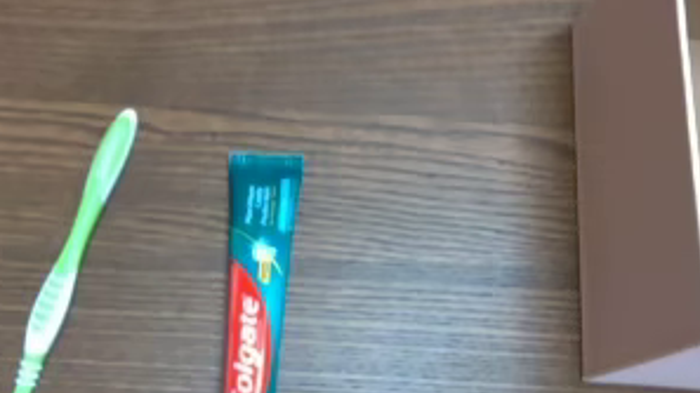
1. So how far away from us is the spot at pixel (486,34) in this picture? Use a full sentence.
The camera's distance to the spot at pixel (486,34) comes out to 39.4 cm.
2. How far is the spot at pixel (100,135) to the spot at pixel (491,252)? Use a full sentence.
distance from the spot at pixel (100,135) to the spot at pixel (491,252) is roughly 18.8 cm
3. Does the spot at pixel (491,252) lie beyond 62 cm of the camera?
no
4. The spot at pixel (350,262) or the spot at pixel (670,8): which one is nearer the camera? Use a full sentence.
Of the spot at pixel (350,262) and the spot at pixel (670,8), the lower depth value goes to the spot at pixel (670,8).
5. Let me know the depth of the spot at pixel (100,135). Use a full sentence.
The z-distance from the camera to the spot at pixel (100,135) is 35.2 cm.
